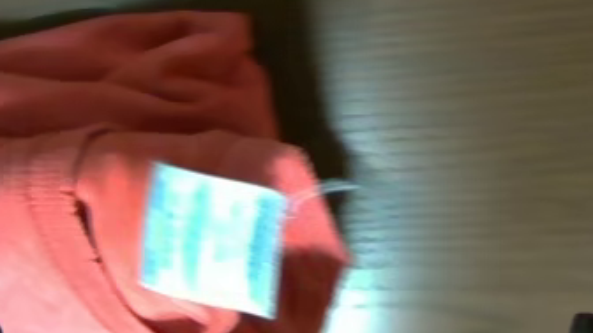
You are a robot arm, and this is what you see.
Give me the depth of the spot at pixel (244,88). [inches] 7.0 inches
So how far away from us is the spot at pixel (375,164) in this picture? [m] 0.208 meters
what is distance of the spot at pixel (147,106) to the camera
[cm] 17.2 centimeters
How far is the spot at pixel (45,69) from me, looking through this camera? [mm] 183 millimeters
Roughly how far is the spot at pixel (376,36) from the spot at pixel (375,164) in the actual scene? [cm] 4.7 centimeters
